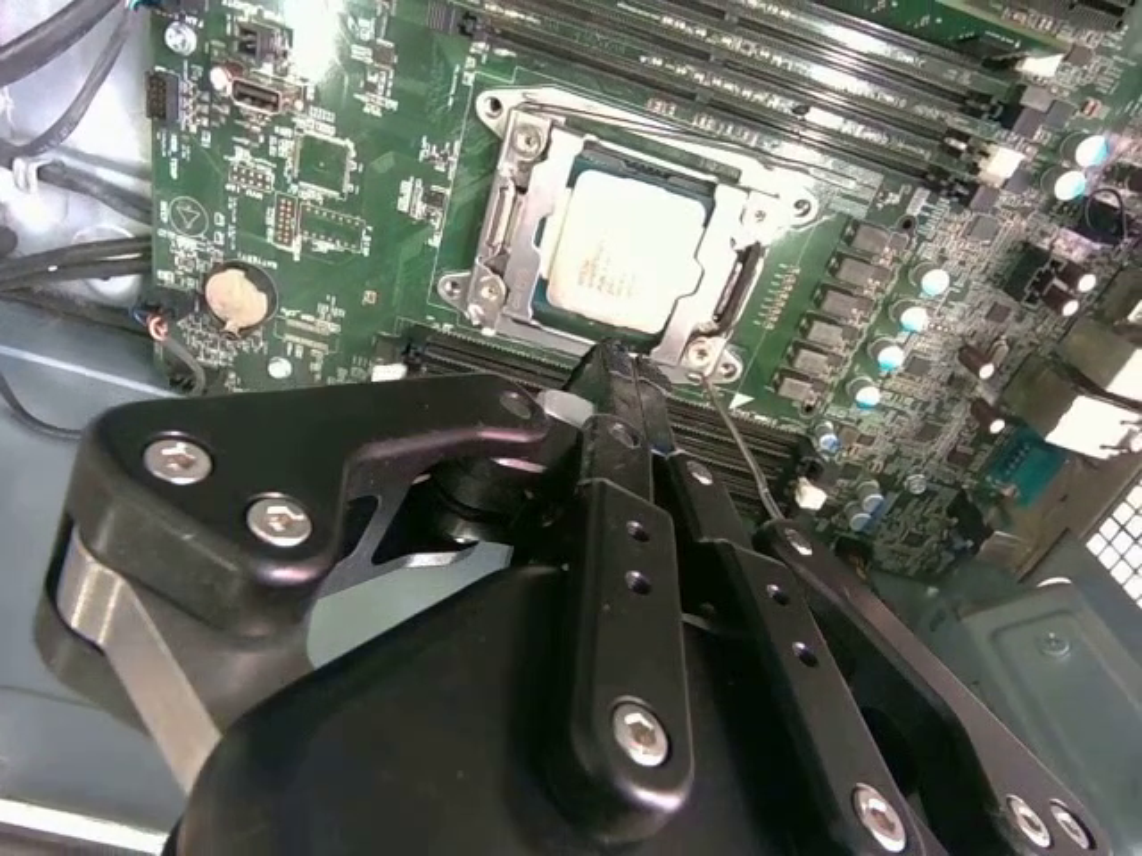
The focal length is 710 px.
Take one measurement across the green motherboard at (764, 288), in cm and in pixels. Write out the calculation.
Real size ~ 30.5 cm
Opposite edges: (148, 288), (1121, 288)
Size in the image = 1121 - 148 = 973 px
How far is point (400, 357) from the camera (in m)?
0.221
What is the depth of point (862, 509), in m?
0.255
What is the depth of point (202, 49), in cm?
19.5
